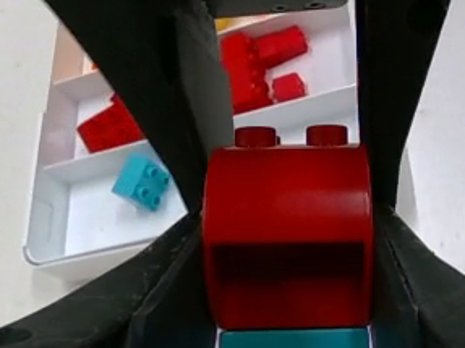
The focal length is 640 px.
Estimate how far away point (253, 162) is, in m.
0.13
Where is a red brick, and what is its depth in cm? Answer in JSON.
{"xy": [285, 237], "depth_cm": 12.0}
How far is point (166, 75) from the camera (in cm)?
12.9
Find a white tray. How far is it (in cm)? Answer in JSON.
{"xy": [49, 220], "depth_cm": 48.6}
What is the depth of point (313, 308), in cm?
12.9
